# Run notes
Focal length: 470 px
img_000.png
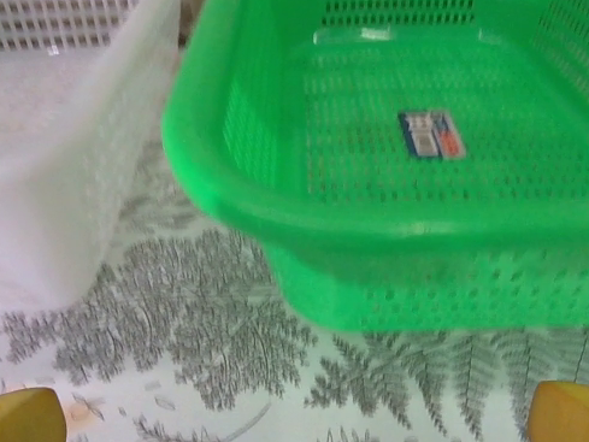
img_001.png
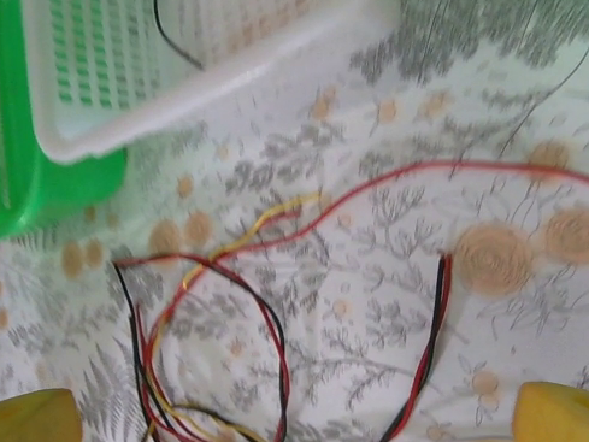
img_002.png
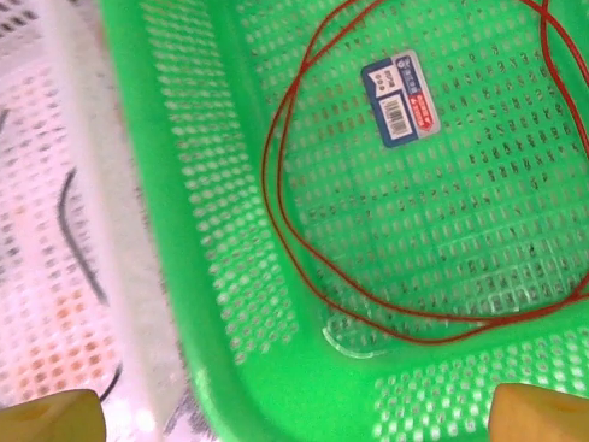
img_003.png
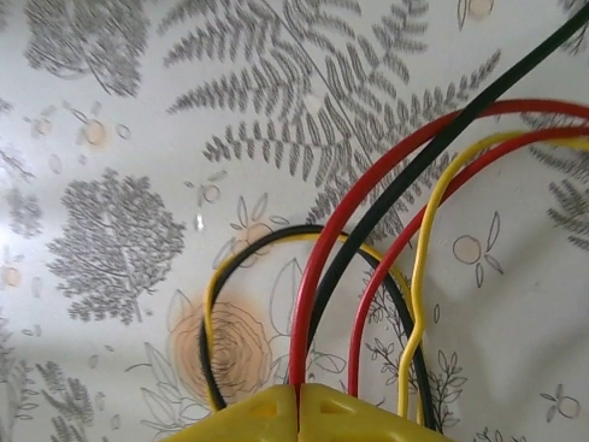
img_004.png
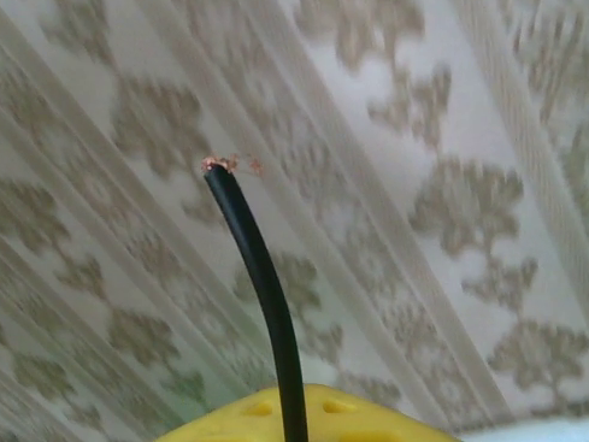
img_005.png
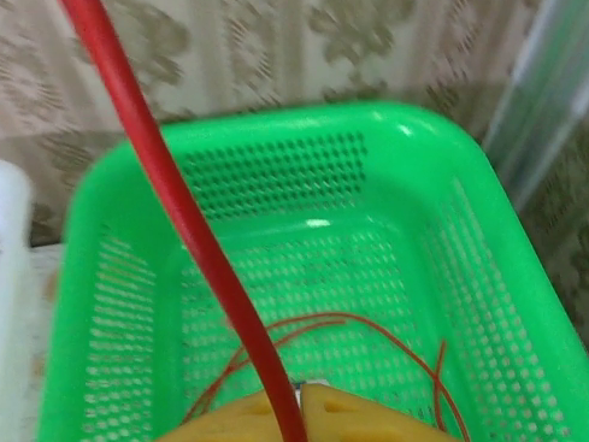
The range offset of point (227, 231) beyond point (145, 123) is 33.3 cm.
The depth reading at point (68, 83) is 29.4 cm.
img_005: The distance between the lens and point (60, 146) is 33.3 cm.
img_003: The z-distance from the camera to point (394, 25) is 14.9 cm.
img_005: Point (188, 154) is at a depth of 33.0 cm.
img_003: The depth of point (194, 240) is 16.9 cm.
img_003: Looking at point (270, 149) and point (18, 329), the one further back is point (18, 329).
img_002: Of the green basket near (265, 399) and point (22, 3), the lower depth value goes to the green basket near (265, 399).
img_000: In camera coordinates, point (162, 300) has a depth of 22.1 cm.
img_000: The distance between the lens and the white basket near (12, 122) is 33.7 cm.
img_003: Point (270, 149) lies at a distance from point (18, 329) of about 13.2 cm.
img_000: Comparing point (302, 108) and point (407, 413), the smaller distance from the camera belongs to point (407, 413).
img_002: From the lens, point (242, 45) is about 31.6 cm away.
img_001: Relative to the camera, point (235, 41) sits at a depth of 34.6 cm.
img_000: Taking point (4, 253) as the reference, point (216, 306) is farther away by 5.6 cm.
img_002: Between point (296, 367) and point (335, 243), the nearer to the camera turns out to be point (296, 367).
